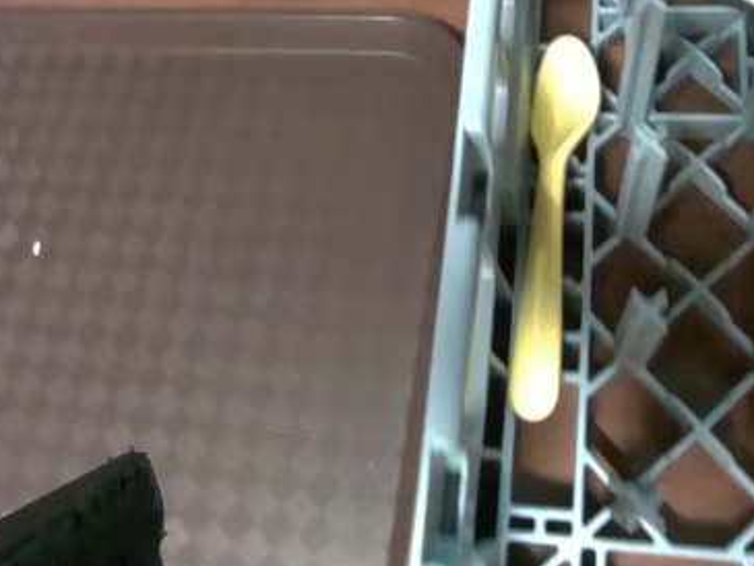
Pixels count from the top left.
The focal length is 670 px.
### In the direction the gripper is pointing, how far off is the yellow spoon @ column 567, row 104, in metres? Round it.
roughly 0.21 m

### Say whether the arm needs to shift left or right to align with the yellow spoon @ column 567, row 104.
right

